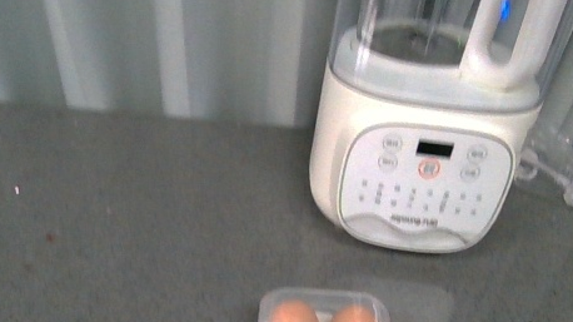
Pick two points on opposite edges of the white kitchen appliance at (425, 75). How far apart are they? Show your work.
Real size ≈ 20.2 cm
Endpoints: (329, 58), (542, 97)
Size in pixels = √((542 − 329)² + (97 − 58)²) = 217 px
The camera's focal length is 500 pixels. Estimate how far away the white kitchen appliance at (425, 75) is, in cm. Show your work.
Depth = focal length × real size ÷ size in pixels = 500 × 20.2 ÷ 217 = 46.5 cm
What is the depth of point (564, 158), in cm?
65.9
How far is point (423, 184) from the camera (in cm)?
47.1
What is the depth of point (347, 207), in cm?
49.5
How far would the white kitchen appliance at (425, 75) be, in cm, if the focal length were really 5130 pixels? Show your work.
Depth = focal length × real size ÷ size in pixels = 5130 × 20.2 ÷ 217 = 477.5 cm
